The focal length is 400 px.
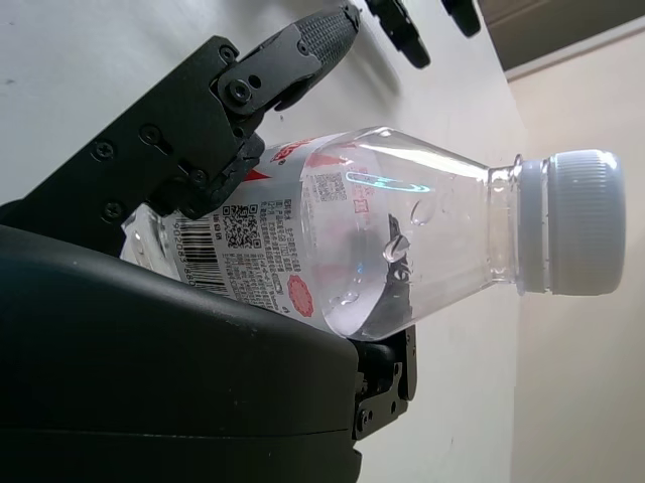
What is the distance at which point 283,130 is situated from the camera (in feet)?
0.893

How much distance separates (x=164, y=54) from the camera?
210mm

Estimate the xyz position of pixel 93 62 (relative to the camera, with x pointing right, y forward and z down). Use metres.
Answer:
(-0.110, 0.181, -0.083)

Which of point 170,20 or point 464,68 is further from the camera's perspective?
point 464,68

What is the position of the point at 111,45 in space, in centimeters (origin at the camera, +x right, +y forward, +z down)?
(-10.5, 18.8, -9.5)

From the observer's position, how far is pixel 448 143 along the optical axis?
52.6cm

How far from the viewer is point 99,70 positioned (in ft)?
0.600

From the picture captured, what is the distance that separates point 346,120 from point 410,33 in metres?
0.109

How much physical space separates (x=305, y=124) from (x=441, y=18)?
0.379m

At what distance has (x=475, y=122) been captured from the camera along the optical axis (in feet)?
2.040

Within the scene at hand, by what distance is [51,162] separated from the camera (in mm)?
163

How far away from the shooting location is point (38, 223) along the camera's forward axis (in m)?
0.063

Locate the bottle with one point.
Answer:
(403,242)

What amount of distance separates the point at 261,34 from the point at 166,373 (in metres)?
0.266

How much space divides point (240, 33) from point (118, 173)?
221 millimetres

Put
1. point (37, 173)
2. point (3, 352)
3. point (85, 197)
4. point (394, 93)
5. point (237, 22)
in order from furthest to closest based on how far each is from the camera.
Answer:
point (394, 93), point (237, 22), point (37, 173), point (85, 197), point (3, 352)

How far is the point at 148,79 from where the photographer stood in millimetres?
201
